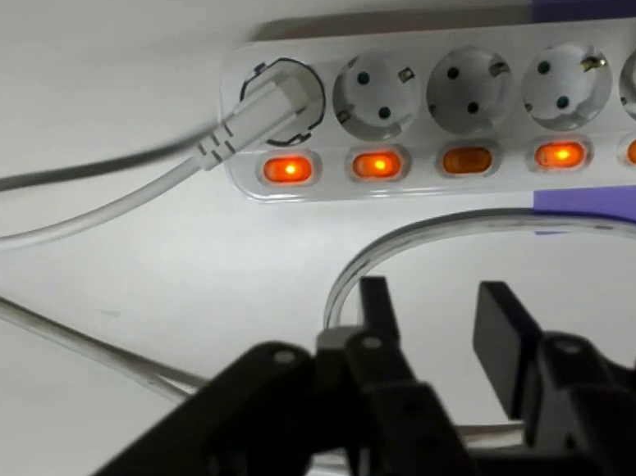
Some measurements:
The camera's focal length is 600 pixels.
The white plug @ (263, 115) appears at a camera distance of 10.0 in.
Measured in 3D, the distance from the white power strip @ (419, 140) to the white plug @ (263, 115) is 2.9 in.
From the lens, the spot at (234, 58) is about 10.5 in away.
